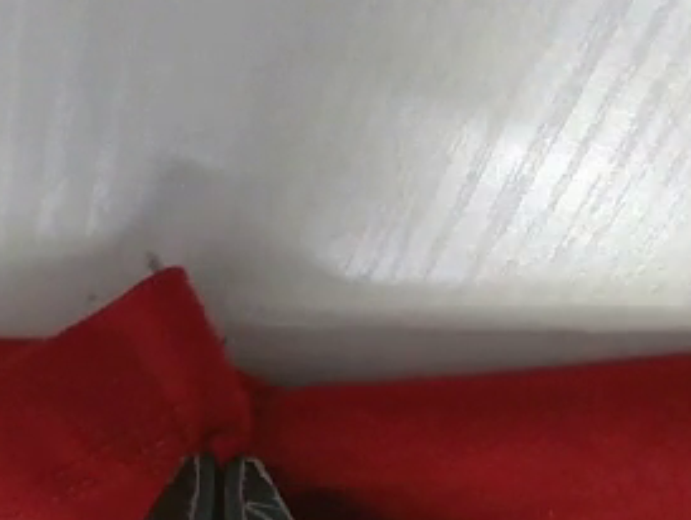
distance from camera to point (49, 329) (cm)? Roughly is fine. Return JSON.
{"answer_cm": 16}
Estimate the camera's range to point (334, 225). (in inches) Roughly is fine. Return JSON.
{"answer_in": 5}
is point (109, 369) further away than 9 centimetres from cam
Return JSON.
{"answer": true}
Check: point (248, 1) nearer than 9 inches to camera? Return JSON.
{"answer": true}
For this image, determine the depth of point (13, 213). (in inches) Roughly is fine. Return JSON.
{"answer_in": 6}
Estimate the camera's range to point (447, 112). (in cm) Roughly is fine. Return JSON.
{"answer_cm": 13}
